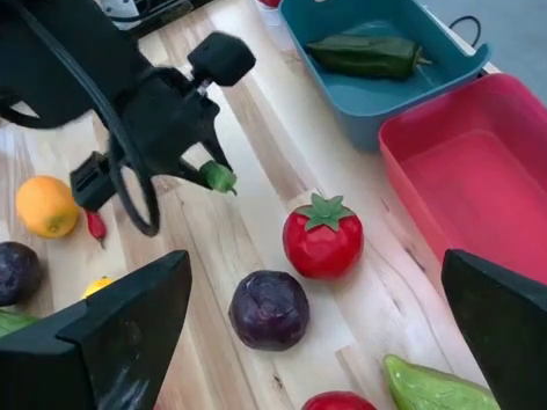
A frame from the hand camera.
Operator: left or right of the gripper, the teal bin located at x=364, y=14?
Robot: Right!
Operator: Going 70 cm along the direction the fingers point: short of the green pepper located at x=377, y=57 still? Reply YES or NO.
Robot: NO.
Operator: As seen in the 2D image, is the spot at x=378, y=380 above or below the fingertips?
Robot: The spot at x=378, y=380 appears below the fingertips in the 2D image.
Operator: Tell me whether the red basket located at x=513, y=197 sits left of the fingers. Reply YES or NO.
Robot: NO.
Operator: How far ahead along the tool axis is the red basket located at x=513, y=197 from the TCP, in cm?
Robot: Close to 22.1 cm.
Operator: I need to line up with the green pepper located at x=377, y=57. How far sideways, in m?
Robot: Should be 0.090 m right.
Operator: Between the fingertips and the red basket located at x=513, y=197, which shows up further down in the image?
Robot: The fingertips are further down in the image.
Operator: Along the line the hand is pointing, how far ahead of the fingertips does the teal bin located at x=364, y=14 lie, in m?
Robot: About 0.412 m.
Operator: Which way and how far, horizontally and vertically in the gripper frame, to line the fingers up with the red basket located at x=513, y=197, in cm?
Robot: You'd move 19.5 cm right and 5.7 cm down.
